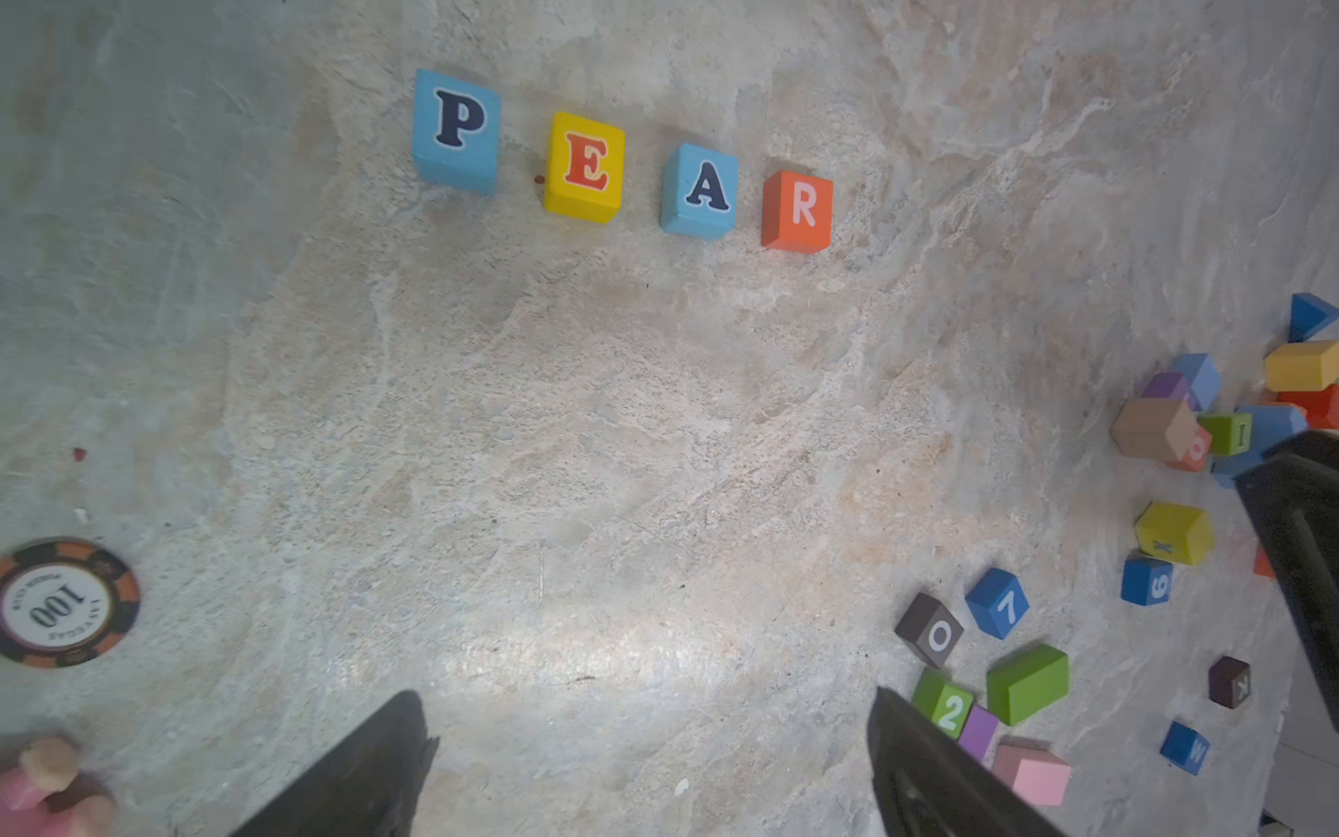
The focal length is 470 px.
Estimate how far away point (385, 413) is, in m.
0.182
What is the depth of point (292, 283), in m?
0.167
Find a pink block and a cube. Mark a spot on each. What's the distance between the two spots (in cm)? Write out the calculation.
Pink block: at (1034, 771), depth ~ 32.1 cm
Cube: at (699, 190), depth ~ 19.8 cm
Offset in the image plane ~ 39.6 cm
Depth offset = 32.1 - 19.8 = 12.3 cm
Straight-line distance = sqrt(offset in the image plane**2 + depth offset**2) = sqrt(39.6**2 + 12.3**2) = 41.5 cm
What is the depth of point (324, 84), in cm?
16.5
